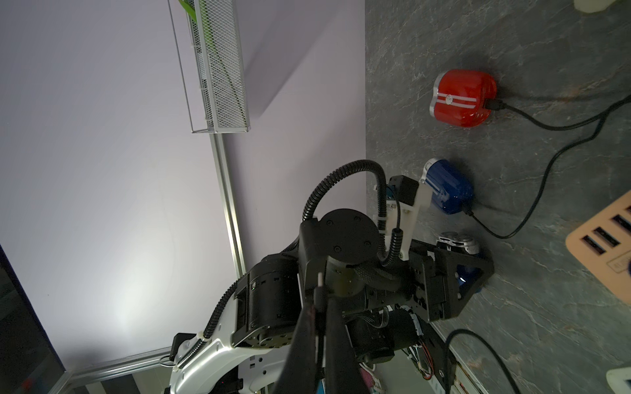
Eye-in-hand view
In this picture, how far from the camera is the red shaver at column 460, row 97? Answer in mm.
about 243 mm
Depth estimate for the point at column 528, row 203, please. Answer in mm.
about 218 mm
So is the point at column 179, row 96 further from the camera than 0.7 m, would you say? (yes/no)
no
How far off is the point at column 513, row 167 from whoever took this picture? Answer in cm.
about 22.7 cm
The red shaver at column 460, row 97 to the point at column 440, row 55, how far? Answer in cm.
about 10.0 cm
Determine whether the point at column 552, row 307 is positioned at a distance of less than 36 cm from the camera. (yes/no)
yes
